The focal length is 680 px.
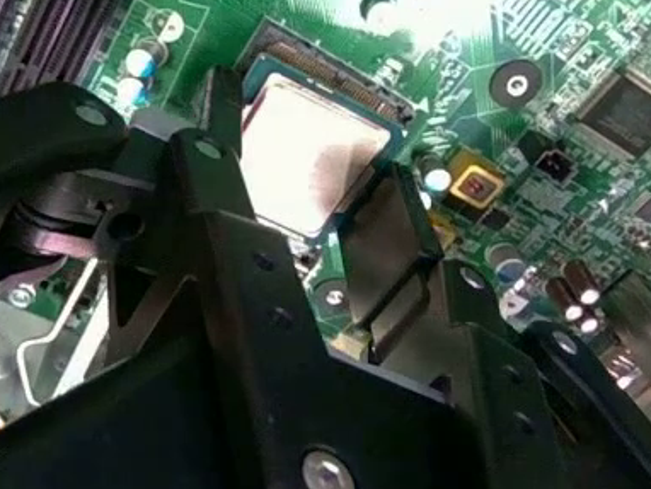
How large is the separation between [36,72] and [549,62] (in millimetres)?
117

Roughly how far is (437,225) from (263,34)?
65 millimetres

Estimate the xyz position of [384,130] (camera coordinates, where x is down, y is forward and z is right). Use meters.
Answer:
(-0.026, 0.152, 0.013)

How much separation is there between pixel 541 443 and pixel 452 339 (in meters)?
0.022

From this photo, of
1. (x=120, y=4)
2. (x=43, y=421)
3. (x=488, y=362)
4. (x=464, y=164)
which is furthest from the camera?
(x=464, y=164)

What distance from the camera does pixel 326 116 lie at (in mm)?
148

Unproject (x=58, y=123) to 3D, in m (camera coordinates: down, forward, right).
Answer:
(-0.018, 0.095, -0.040)

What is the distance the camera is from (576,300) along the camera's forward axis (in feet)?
0.623

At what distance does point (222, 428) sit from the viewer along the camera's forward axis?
0.232ft

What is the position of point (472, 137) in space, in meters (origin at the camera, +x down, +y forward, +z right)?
(-0.027, 0.168, 0.036)

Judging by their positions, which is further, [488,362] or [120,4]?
[120,4]

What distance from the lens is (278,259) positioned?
90 mm

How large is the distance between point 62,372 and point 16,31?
3.82 inches

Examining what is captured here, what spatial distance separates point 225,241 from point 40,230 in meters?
0.033

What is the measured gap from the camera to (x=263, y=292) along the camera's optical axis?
0.270ft

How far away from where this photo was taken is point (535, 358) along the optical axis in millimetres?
123

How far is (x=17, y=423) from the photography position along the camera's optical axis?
0.200 feet

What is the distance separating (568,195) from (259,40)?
9.1 centimetres

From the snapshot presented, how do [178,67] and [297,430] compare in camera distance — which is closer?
[297,430]

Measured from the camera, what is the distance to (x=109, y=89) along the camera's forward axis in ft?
0.495

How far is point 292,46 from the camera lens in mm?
147

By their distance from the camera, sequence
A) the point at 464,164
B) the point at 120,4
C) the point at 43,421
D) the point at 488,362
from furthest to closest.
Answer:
the point at 464,164 → the point at 120,4 → the point at 488,362 → the point at 43,421

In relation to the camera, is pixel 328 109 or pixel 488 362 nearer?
pixel 488 362
